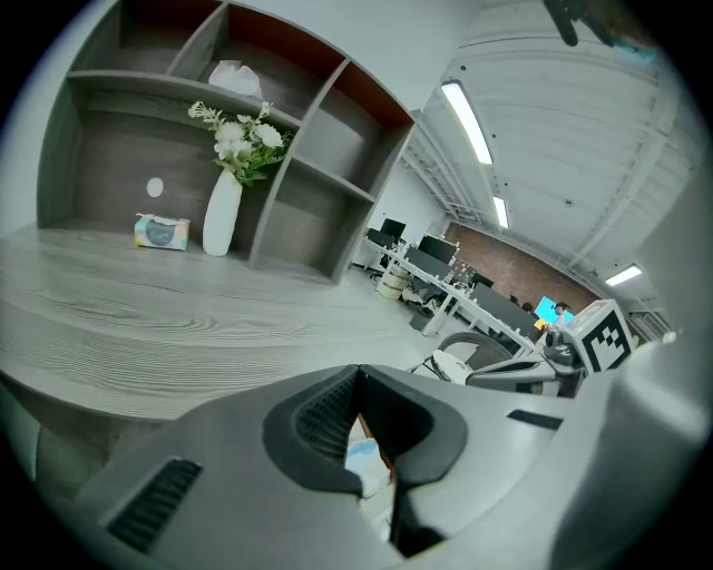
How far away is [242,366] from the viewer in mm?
159

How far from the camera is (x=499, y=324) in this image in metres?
1.534

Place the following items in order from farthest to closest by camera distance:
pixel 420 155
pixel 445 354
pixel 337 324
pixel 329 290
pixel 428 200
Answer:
pixel 428 200, pixel 420 155, pixel 445 354, pixel 329 290, pixel 337 324

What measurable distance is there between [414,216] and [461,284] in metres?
2.707

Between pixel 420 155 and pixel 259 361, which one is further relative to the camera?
pixel 420 155

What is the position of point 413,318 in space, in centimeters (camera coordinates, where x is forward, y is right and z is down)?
(241.7, 82.9, 49.5)

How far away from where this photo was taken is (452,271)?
7.189ft

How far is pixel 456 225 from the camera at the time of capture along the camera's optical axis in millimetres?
4896

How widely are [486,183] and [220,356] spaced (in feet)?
12.450

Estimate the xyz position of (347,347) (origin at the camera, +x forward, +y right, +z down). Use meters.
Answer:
(0.277, -0.019, 0.106)

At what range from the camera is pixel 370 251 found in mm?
4069

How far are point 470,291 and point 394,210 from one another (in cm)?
272.5

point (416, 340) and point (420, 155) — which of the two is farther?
point (420, 155)

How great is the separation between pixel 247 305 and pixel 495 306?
226.1 centimetres

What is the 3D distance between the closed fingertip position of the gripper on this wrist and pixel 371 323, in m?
0.287

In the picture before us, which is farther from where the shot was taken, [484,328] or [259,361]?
[484,328]

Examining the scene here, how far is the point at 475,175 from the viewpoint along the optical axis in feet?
8.204

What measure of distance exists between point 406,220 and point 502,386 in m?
4.518

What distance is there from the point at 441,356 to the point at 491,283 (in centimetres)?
409.6

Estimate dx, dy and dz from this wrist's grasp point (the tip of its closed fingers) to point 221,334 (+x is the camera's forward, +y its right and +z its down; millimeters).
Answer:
(68, -185, 10)

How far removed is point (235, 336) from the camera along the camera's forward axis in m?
0.189

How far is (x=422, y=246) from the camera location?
2587mm

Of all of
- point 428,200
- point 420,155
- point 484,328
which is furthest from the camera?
point 428,200

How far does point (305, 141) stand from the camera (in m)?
0.354

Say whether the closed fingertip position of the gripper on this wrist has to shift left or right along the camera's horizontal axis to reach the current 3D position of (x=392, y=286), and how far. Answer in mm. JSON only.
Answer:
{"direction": "right", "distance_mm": 627}

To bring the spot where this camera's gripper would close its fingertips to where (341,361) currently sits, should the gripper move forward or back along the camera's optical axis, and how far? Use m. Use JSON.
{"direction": "forward", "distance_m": 0.133}

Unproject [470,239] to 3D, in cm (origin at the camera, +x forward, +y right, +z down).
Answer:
(451.0, 344.5, -141.8)
